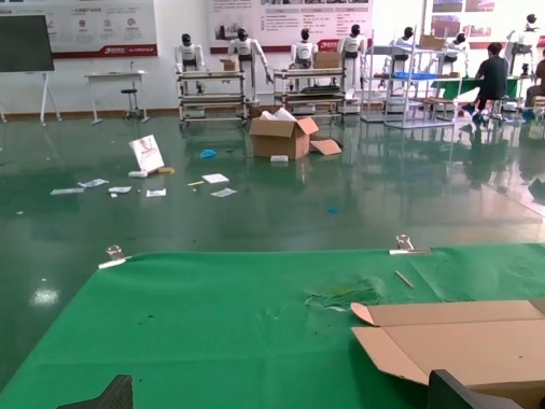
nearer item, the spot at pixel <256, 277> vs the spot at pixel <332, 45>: spot at pixel <256, 277>
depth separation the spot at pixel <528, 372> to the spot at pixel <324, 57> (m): 5.0
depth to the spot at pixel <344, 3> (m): 5.7
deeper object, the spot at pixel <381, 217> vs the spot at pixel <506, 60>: spot at pixel <506, 60>
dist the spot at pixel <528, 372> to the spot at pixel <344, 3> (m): 6.0
